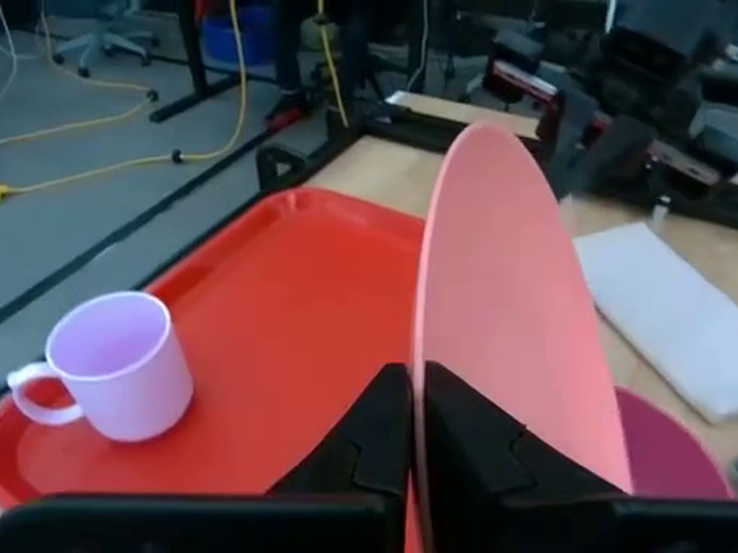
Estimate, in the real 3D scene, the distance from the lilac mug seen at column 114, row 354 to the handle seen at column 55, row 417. 2.5 in
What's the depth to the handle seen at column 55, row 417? 15.8 in
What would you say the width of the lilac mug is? 5.0 in
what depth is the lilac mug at 16.1 in
